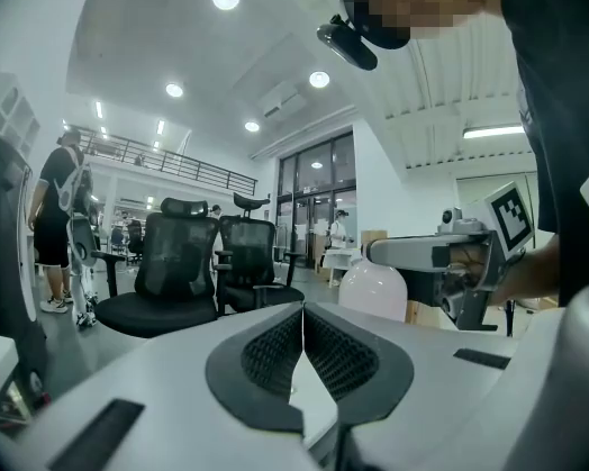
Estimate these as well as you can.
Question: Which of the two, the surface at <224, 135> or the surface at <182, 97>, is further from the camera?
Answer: the surface at <224, 135>

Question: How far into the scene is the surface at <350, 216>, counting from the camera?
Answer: 4.66 meters

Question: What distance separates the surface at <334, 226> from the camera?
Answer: 3.43 meters

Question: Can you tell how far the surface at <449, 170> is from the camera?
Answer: 2.70 meters

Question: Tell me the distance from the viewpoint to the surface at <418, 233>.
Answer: 3.25 meters

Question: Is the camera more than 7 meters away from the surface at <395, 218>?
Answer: no

